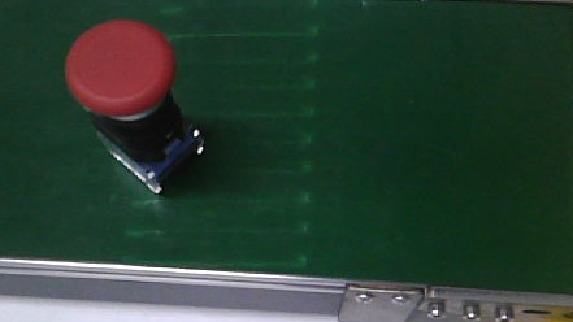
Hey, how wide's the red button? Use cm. 3.6
